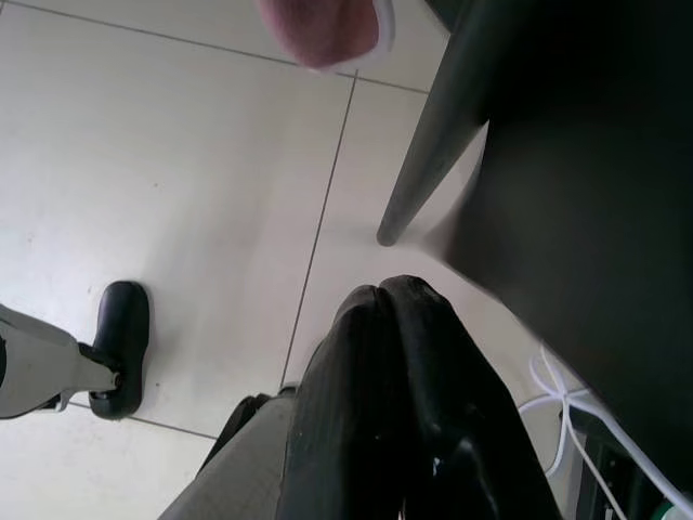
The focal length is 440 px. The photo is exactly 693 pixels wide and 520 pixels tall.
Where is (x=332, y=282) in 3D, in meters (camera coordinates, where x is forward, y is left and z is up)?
(0.660, 0.019, -0.043)

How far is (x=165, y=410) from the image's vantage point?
63.8 centimetres

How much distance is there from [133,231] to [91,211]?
0.074 m

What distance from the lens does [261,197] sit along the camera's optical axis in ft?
2.224

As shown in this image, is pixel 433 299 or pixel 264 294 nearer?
pixel 433 299

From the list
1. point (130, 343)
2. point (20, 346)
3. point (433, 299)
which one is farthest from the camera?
point (130, 343)

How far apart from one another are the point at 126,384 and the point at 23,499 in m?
0.220

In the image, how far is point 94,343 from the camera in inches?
24.56

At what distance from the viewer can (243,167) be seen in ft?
2.244

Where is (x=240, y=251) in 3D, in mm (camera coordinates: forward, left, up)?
(667, 159, 3)

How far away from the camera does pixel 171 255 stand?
66.6 centimetres

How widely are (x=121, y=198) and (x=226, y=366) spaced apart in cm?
30.6

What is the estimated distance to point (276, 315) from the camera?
65.5 centimetres

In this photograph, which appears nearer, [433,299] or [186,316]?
[433,299]

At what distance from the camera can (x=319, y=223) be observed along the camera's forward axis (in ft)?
2.206

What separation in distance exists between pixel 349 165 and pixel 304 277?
18.8 cm

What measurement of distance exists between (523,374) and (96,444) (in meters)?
0.629

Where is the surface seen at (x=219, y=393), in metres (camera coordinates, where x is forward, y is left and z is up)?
(0.641, 0.185, -0.205)

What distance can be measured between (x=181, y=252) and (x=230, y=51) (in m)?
0.337

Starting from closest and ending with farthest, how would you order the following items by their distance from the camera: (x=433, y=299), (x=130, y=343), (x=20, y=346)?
(x=433, y=299), (x=20, y=346), (x=130, y=343)

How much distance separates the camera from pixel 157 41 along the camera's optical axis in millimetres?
720

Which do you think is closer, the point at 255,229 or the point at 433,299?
the point at 433,299

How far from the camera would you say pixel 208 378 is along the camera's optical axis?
644mm
